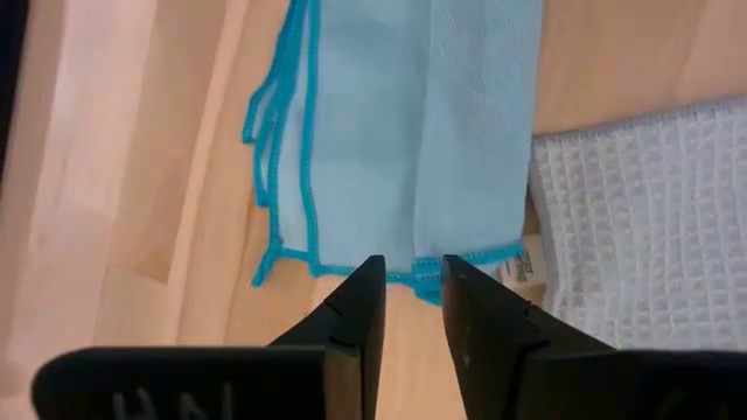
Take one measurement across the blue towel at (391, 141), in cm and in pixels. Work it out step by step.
Real size ≈ 14.9 cm
Edge pixels: (244, 129), (529, 154)
Apparent size = √((529 − 244)² + (154 − 129)²) = 286 px
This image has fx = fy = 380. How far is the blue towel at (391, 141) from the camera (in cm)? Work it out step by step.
Depth = focal length × real size / apparent size = 380 × 14.9 / 286 = 19.8 cm
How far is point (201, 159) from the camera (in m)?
0.217
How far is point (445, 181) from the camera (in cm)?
18.4
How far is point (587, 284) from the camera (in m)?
0.169
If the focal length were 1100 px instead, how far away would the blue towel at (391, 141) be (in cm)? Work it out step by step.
Depth = focal length × real size / apparent size = 1100 × 14.9 / 286 = 57.3 cm
